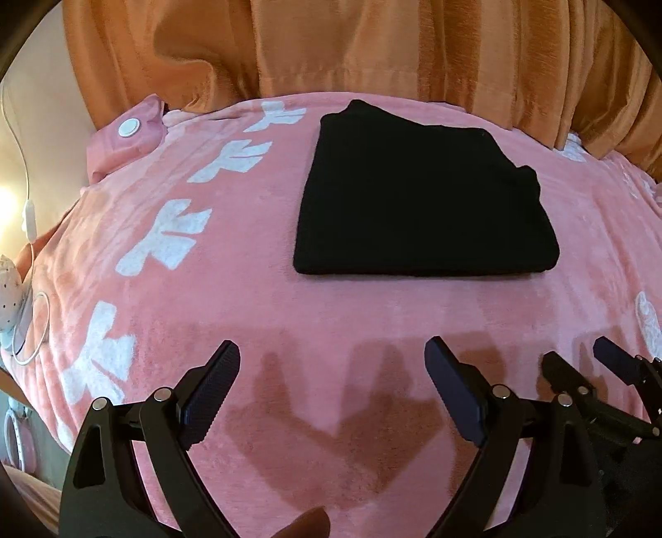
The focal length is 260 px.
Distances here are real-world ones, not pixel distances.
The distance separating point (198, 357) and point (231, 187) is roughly 0.185 m.
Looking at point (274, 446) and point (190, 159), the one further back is point (190, 159).
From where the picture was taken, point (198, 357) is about 0.141 m away.
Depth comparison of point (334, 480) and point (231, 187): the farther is point (231, 187).
